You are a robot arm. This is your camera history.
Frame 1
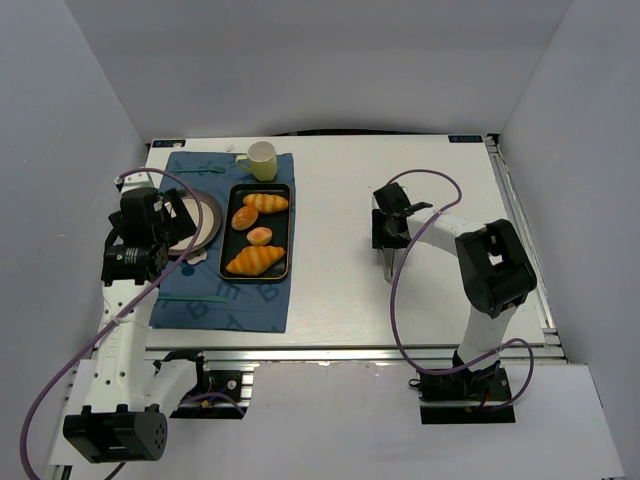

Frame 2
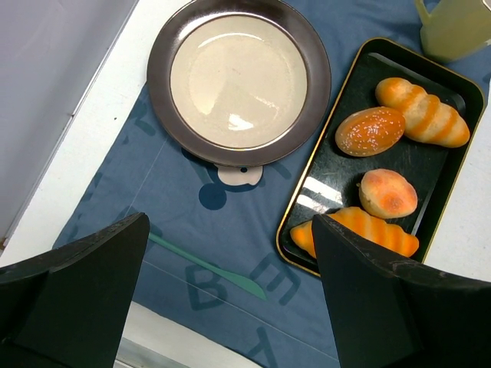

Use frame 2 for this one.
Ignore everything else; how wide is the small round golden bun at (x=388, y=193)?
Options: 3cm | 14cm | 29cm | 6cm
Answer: 6cm
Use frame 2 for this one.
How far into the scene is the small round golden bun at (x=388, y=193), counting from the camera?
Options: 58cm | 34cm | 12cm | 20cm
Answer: 34cm
